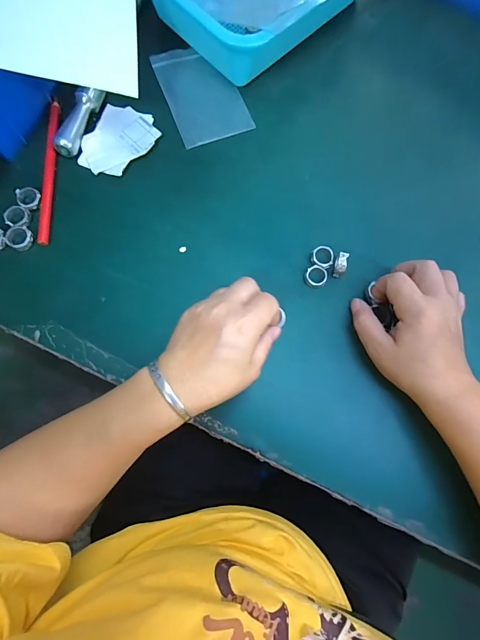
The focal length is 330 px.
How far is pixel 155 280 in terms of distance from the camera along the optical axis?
31.7 centimetres

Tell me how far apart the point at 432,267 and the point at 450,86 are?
0.243 metres

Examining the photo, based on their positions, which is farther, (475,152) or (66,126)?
(475,152)

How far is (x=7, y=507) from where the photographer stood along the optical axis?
0.679 ft

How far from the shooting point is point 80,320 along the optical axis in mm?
303

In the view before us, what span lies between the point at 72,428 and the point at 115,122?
305mm

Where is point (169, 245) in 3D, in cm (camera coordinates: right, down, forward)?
(-7.0, -7.4, 32.3)

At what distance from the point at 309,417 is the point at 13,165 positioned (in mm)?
379

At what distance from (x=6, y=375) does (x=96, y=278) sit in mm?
883

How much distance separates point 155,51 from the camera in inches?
14.46

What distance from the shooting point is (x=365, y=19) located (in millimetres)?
387

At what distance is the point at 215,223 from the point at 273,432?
0.208 m

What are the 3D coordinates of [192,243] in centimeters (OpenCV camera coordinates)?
(-4.8, -7.6, 32.4)

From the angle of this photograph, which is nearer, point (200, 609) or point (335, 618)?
point (200, 609)

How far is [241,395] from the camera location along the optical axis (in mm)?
295

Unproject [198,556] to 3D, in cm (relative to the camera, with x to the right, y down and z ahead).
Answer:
(-2.9, 16.6, 22.7)

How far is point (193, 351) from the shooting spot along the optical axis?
244 mm

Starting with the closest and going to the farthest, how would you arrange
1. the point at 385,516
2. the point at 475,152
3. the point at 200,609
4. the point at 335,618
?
the point at 200,609 < the point at 335,618 < the point at 385,516 < the point at 475,152

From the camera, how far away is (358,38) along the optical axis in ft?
1.246

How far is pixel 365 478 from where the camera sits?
0.287 meters

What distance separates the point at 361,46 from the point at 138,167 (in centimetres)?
29.4

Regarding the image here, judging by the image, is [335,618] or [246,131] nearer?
[335,618]

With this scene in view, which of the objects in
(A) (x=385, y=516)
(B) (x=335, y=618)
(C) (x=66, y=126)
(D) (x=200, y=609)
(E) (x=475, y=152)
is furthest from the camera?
(E) (x=475, y=152)
